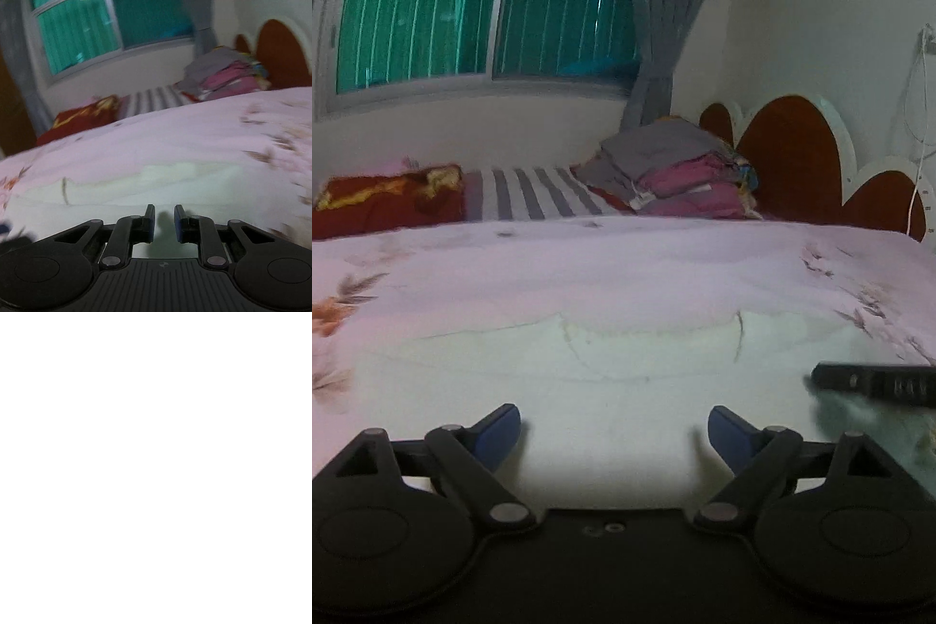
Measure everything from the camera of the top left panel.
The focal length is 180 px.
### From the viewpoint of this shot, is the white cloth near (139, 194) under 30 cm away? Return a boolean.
true

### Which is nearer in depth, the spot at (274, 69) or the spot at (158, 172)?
the spot at (158, 172)

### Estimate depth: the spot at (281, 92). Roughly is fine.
37 cm

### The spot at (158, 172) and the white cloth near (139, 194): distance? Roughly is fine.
4 cm

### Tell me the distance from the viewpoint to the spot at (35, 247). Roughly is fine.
5 cm

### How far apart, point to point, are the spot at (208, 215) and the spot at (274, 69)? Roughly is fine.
130 cm

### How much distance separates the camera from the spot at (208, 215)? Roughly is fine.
17 cm

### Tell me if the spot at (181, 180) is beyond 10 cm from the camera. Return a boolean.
true

